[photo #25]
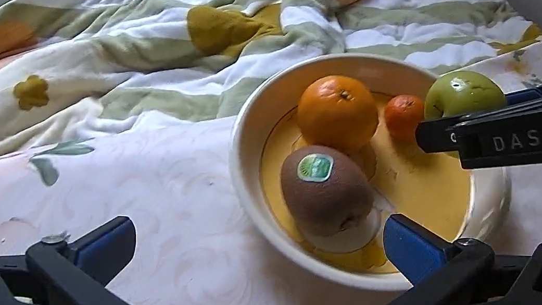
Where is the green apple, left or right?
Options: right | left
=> right
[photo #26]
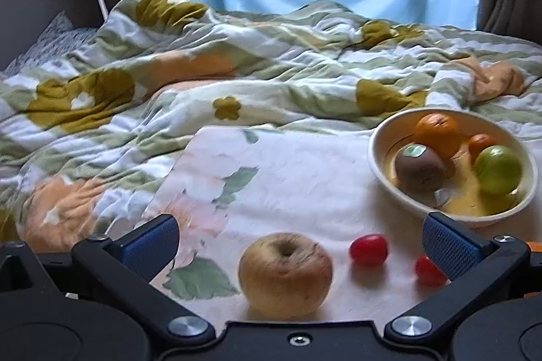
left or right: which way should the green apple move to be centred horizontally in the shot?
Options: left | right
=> left
